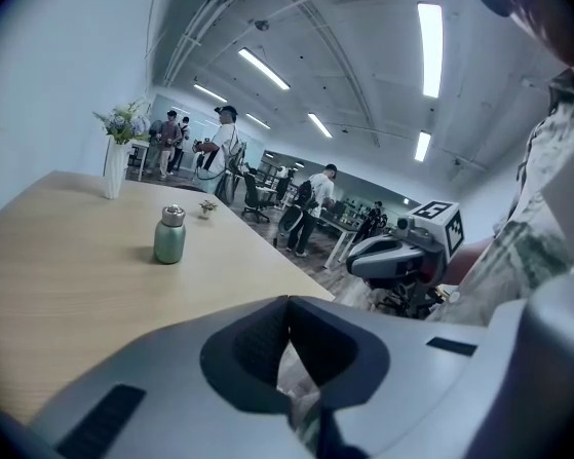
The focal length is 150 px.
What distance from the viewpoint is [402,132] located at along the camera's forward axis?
3.113 meters

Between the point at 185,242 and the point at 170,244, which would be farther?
the point at 185,242

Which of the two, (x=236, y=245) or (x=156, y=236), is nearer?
(x=156, y=236)

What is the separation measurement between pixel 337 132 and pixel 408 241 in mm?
6211

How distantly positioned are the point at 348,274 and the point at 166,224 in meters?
3.017

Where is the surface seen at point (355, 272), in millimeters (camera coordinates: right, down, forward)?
(85, 54, 180)

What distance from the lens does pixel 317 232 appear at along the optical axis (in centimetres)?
481.8

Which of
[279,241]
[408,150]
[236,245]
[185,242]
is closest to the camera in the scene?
[185,242]

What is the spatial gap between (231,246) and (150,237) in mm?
278

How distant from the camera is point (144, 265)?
29.6 cm

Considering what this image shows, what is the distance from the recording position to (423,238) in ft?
0.562

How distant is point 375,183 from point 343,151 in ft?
5.328

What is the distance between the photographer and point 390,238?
0.718ft

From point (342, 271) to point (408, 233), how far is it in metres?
2.883

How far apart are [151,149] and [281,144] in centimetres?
453.6

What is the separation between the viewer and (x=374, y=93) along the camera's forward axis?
2378mm

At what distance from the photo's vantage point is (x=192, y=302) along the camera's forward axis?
0.961ft

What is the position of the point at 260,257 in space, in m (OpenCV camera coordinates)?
(-0.102, 0.107, 0.584)

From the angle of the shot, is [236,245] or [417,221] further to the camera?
[236,245]

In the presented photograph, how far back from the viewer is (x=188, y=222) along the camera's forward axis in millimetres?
568

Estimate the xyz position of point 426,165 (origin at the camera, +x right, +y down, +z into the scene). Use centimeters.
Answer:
(450.8, -198.3, 372.9)

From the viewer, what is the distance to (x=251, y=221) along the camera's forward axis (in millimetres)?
3354

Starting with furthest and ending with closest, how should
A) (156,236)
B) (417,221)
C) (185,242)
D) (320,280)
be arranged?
1. (320,280)
2. (185,242)
3. (156,236)
4. (417,221)
